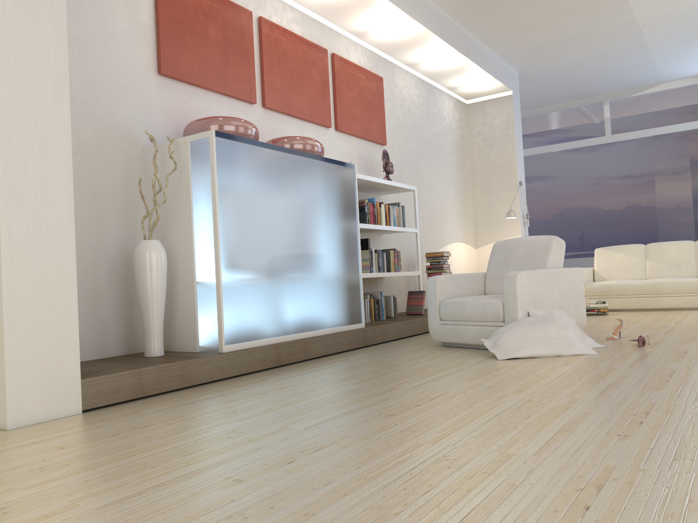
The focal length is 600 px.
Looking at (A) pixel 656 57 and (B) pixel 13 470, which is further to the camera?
(A) pixel 656 57

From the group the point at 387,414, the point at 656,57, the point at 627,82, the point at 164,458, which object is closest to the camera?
the point at 164,458

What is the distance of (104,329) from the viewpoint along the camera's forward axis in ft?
12.5

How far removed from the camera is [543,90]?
400 inches

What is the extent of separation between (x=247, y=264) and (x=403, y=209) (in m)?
2.83

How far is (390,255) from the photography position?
617 centimetres

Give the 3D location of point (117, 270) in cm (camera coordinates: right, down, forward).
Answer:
(-150, 6, 393)

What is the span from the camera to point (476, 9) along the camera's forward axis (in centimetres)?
688

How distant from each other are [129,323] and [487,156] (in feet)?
21.4

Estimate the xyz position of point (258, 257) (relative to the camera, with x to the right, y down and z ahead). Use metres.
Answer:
(-0.61, -0.03, 4.06)

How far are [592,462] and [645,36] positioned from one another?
784 cm

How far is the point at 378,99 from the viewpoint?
6892mm

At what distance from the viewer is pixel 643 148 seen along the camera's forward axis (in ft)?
52.3

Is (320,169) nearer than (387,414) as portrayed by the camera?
No

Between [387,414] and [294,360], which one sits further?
[294,360]

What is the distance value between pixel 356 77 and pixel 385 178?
3.73 ft

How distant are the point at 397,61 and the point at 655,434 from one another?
6.19 metres

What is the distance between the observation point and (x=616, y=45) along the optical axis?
8.24 m

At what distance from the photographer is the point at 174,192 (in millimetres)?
3976

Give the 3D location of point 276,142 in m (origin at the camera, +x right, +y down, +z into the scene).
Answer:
(-0.57, -0.94, 4.75)

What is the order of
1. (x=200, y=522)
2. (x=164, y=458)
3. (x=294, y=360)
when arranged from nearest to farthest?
(x=200, y=522) < (x=164, y=458) < (x=294, y=360)

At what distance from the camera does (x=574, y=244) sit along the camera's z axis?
15.6 meters

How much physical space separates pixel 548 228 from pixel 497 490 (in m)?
14.8
